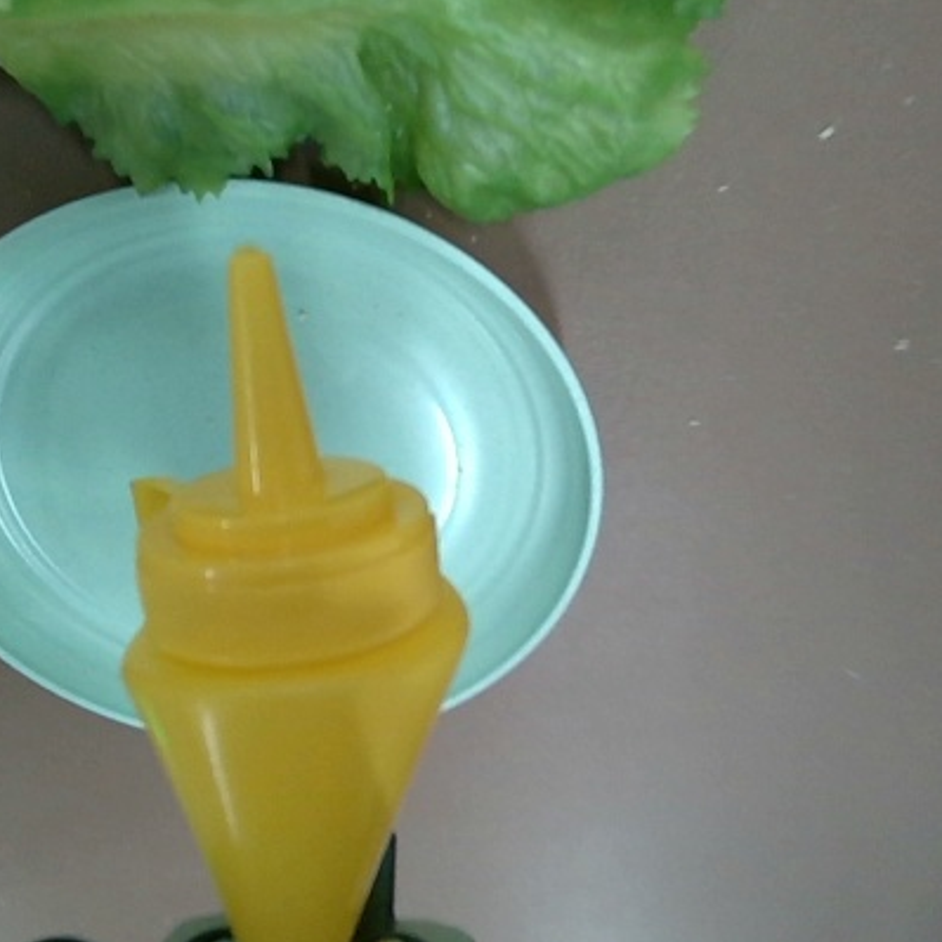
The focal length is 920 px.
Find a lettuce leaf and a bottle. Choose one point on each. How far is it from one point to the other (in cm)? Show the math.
Lettuce leaf: at (352, 76), depth ≈ 18.8 cm
Bottle: at (286, 690), depth ≈ 11.4 cm
Offset in the image plane ≈ 11.6 cm
Depth offset = 18.8 - 11.4 = 7.4 cm
Total distance = √(offset in the image plane² + depth offset²) = √(11.6² + 7.4²) = 13.8 cm
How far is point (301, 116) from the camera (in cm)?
19.4
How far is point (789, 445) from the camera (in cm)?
28.5
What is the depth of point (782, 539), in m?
0.31
